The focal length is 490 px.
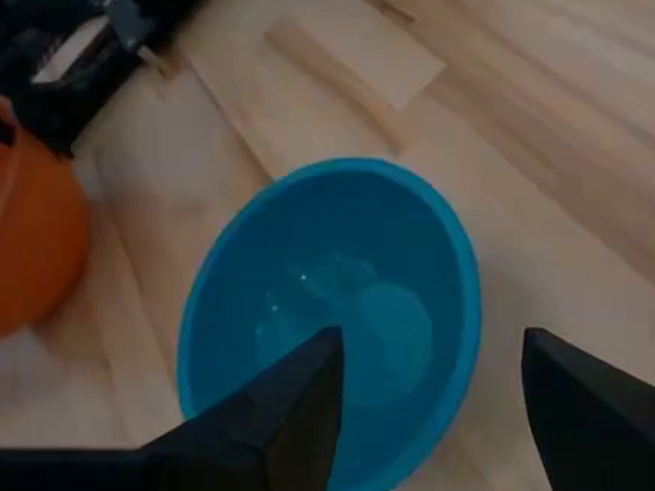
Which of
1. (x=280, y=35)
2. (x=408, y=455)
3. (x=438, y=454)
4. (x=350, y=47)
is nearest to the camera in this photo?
(x=408, y=455)

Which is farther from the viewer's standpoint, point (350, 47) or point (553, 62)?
point (350, 47)

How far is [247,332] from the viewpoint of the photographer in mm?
268

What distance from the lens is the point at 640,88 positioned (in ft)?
0.748

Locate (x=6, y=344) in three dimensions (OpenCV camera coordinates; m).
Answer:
(-0.281, 0.088, 0.465)

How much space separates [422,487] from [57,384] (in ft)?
1.016

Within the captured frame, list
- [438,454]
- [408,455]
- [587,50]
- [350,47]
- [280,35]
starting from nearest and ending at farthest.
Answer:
[408,455] → [438,454] → [587,50] → [350,47] → [280,35]

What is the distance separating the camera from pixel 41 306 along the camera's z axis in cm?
41.5

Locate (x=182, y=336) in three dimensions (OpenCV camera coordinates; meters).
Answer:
(-0.070, 0.045, 0.251)

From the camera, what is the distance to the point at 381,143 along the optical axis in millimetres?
308

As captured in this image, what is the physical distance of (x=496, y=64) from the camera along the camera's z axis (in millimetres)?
281

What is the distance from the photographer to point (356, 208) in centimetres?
24.2

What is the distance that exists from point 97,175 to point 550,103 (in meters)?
0.408

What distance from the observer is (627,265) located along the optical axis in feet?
0.666

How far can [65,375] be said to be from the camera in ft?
1.313

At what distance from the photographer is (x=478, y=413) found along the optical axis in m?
0.217

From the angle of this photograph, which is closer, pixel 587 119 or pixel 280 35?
pixel 587 119

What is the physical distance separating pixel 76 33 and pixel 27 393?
409mm

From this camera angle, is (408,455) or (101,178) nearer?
(408,455)

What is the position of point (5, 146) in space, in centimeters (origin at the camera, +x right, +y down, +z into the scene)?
(-25.9, -8.0, 43.1)

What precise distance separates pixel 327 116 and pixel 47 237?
0.234 m

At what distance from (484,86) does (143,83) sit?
354 mm

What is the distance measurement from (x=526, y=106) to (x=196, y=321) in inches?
8.20
